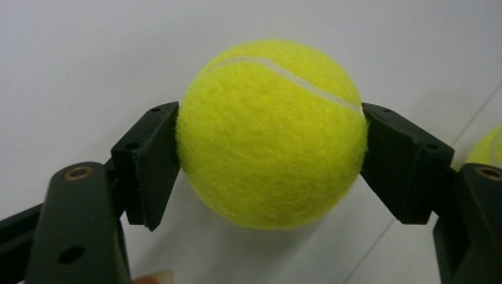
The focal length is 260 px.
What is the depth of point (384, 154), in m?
0.091
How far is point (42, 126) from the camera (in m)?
0.121
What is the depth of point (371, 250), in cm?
11.7
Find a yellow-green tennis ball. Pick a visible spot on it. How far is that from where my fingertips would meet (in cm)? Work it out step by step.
Where the fingertips would meet: at (262, 131), depth ≈ 10.8 cm
Yellow-green tennis ball: at (270, 134), depth ≈ 7.5 cm
Ahead = object depth - fingertip depth = 7.5 - 10.8 = -3.3 cm
Right of the fingertips ≈ 0.1 cm
Down from the fingertips ≈ 0.2 cm
Distance = √(ahead² + right² + down²) = √((-3.3)² + 0.1² + 0.2²) = 3.3 cm
